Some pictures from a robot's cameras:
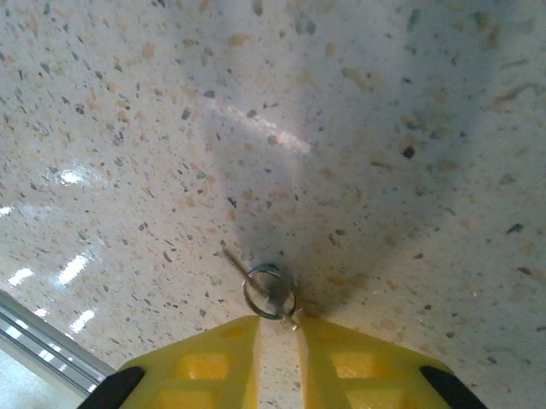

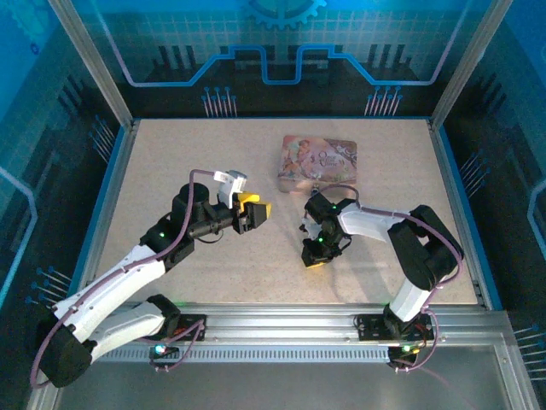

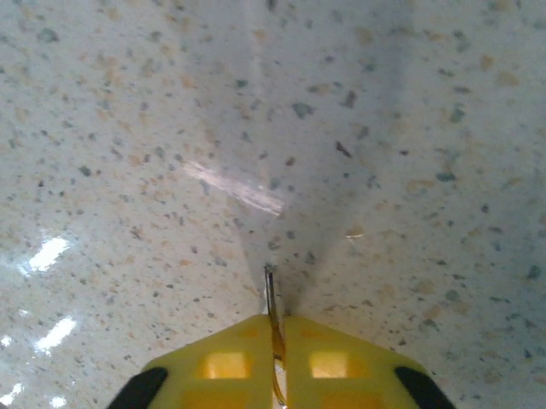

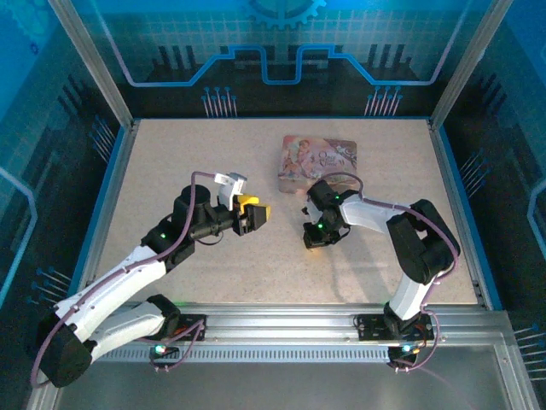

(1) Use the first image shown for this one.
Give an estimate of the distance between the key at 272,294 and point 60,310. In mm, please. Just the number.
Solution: 131
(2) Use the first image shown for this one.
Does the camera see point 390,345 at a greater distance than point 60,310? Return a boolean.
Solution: False
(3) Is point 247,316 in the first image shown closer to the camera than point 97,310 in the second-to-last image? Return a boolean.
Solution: True
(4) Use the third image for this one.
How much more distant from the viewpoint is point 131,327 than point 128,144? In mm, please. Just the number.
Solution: 33
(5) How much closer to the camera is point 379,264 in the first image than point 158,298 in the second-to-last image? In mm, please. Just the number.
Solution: 40
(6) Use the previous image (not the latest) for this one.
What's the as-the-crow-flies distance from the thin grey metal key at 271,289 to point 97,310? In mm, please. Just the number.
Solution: 78
